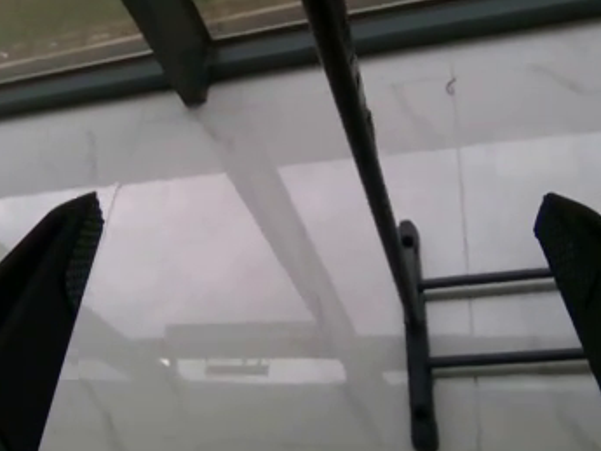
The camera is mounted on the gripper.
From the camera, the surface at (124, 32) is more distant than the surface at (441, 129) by 252 mm.
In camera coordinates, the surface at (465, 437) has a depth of 848 mm.
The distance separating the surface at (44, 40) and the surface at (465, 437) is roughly 1369 mm.
